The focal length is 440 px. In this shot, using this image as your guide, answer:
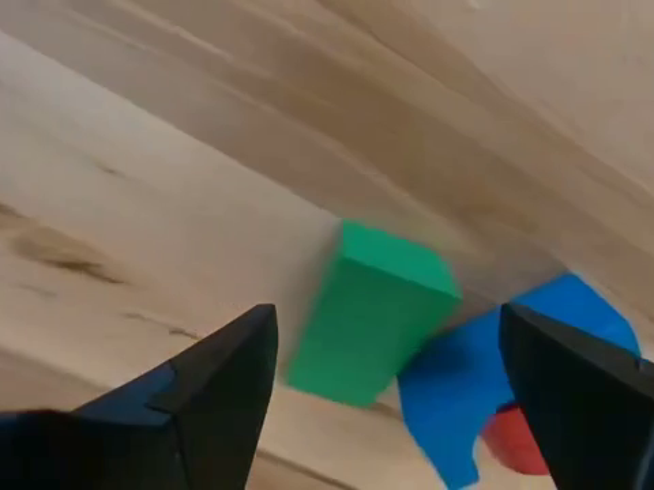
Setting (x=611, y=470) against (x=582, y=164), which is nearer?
(x=611, y=470)

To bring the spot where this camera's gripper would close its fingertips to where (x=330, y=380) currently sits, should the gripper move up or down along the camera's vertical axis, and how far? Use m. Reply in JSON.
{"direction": "down", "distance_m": 0.023}

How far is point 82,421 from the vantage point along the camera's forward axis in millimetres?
43

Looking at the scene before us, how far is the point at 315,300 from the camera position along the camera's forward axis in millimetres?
134

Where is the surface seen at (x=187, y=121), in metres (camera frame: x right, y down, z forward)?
(-0.036, -0.032, 0.117)

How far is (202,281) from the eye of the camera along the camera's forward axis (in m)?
0.134

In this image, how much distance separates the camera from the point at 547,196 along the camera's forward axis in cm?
11.9

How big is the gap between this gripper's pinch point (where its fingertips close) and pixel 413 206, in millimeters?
34

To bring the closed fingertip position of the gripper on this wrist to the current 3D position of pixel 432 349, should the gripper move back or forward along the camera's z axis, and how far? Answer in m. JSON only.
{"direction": "forward", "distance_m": 0.024}

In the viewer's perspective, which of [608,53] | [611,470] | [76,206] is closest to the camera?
[611,470]

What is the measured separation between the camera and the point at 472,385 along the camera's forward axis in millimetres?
116

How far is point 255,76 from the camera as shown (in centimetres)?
11.2

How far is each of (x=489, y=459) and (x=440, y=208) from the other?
0.098 meters

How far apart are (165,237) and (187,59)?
0.049 metres

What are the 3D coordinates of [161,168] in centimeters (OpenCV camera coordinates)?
(-4.4, -2.1, 12.2)

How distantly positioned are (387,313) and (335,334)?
0.054ft

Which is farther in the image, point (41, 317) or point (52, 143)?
point (41, 317)

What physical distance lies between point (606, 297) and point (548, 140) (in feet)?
0.175

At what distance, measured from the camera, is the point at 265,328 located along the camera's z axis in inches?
3.72

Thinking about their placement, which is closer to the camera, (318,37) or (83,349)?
(318,37)

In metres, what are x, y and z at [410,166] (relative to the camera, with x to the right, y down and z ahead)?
(0.023, -0.021, 0.118)

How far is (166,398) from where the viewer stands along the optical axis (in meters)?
0.064

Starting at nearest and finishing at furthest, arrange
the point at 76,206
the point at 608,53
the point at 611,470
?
the point at 611,470 < the point at 608,53 < the point at 76,206

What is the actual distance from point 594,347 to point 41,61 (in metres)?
0.140

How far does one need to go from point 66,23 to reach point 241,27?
1.66 inches

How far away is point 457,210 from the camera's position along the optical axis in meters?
0.122

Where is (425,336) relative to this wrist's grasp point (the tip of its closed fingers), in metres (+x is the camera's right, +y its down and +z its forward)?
(0.011, 0.007, 0.016)
